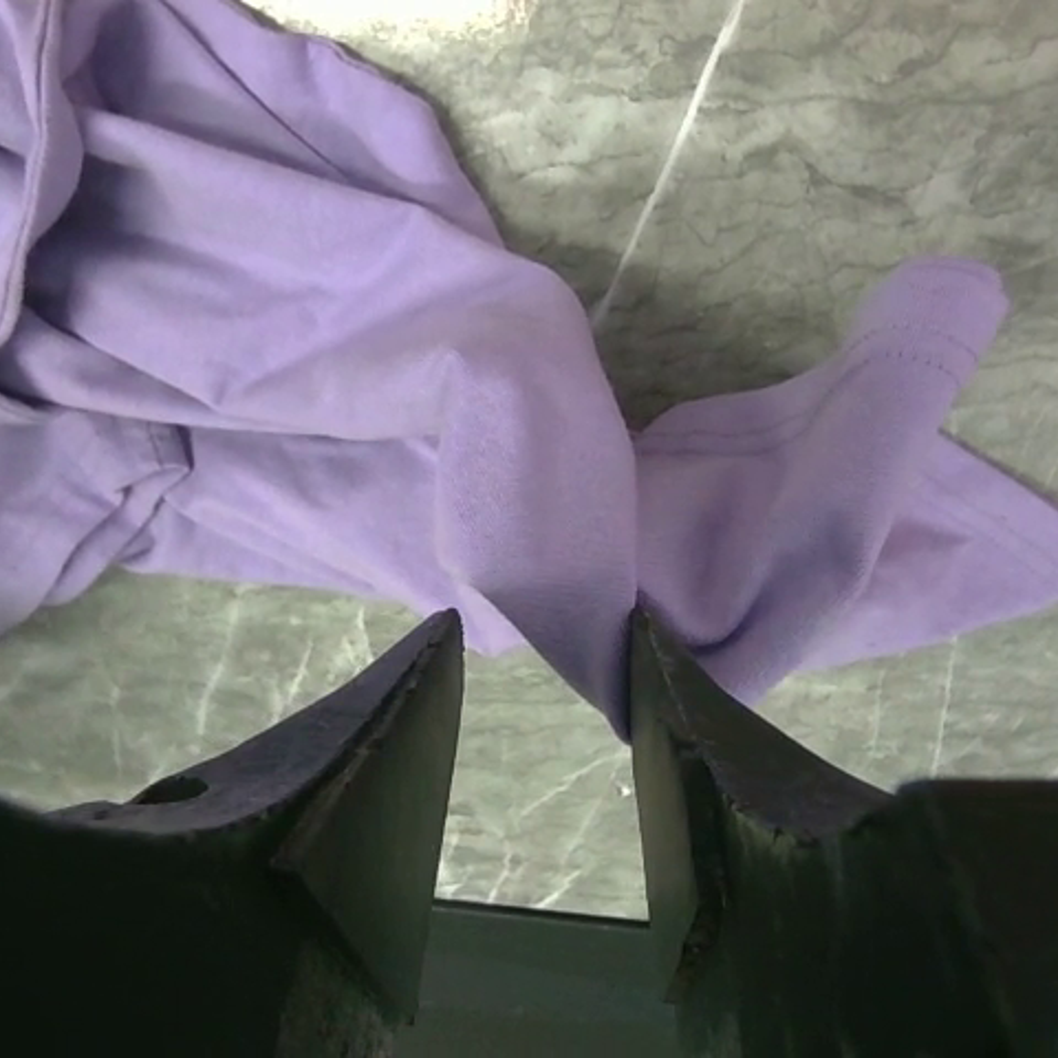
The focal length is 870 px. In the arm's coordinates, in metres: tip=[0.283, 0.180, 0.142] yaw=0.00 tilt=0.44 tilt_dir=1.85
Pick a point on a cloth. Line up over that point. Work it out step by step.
Cloth: pixel (195, 314)
Going straight down, the gripper lands at: (550, 604)
Gap right in the picture ≈ -0.117 m
Gap up in the picture ≈ 0.029 m
Picture right, in the arm's axes = (cos(yaw), sin(yaw)) = (cos(0.00), sin(0.00)) = (1.000, 0.000)
Picture up, in the arm's axes = (-sin(yaw), cos(yaw)) = (0.000, 1.000)
Move = gap right × picture right + gap up × picture up = -0.117 × (1.000, 0.000) + 0.029 × (0.000, 1.000) = (-0.117, 0.029) m
New position = tip + move = (0.283, 0.180) + (-0.117, 0.029) = (0.166, 0.209) m
Distance to move = √((-0.117)² + 0.029²) = 0.121 m
Lined up already (within 0.02 m)? 0.121 ≥ 0.02, so no
